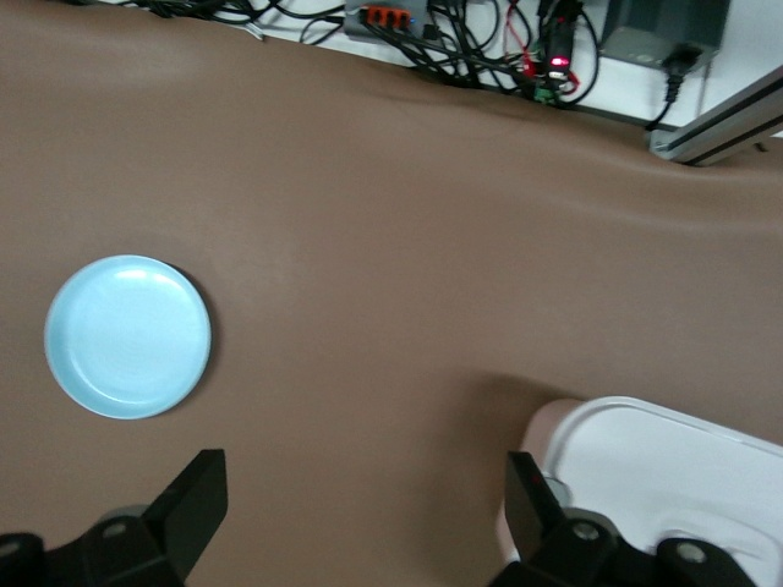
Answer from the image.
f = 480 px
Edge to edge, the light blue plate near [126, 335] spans 185 mm.
